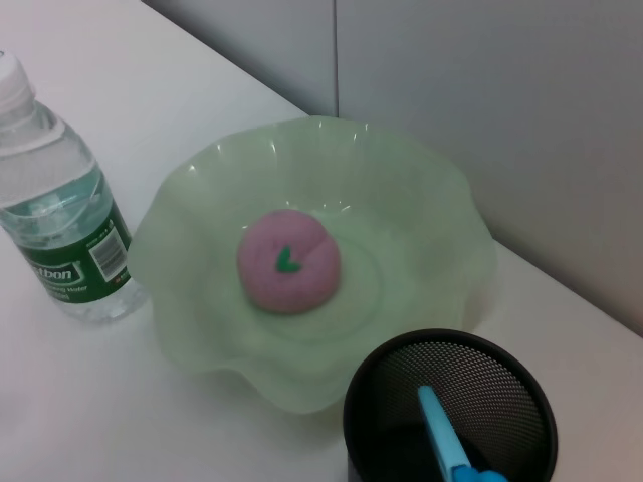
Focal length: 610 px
> The point at (377, 114) or the holder at pixel (387, 391), farther from camera?
the point at (377, 114)
> Please tell me the depth of the plate at pixel (191, 230) as seen from the camera. Report lengths in millimeters. Roughly is fine. Write numbers in words.
four hundred one millimetres
> From where this photo was taken, how far away is the point at (385, 205) in millimeters? Roughly is fine. Write numbers in words.
four hundred twenty-nine millimetres
> What is the distance between the camera and the point at (376, 168) in millimeters? Roughly is fine. Write numbers in words.
four hundred twenty-eight millimetres
> What depth does the camera see the point at (497, 173) at in millimeters? Roughly is fine. Write numbers in words.
four hundred three millimetres
> Where along the depth axis is the point at (71, 380), counting from the camera in millimeters? Roughly is fine. Write numbers in words.
three hundred seventy-two millimetres
> Which object, the point at (609, 129) or the point at (565, 210), has more distance to the camera?
the point at (565, 210)
